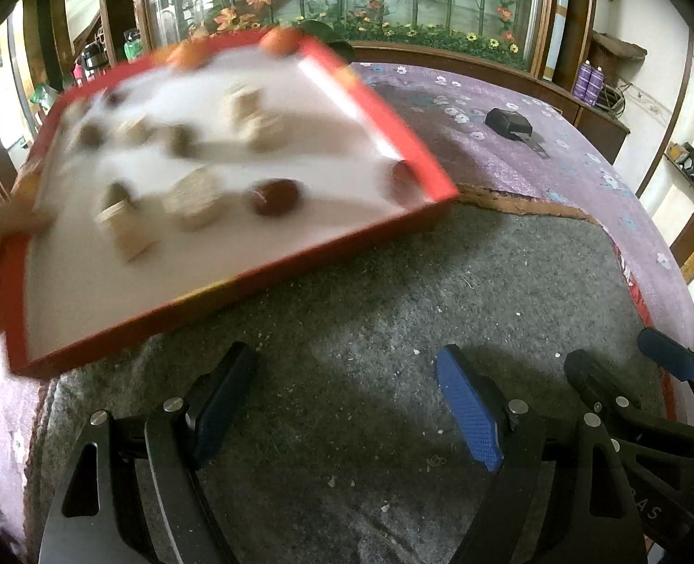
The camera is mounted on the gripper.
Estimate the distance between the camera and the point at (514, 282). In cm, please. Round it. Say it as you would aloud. Fourteen centimetres
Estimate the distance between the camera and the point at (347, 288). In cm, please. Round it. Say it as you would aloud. Fourteen centimetres
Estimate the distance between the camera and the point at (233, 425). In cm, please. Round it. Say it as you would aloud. Ten centimetres
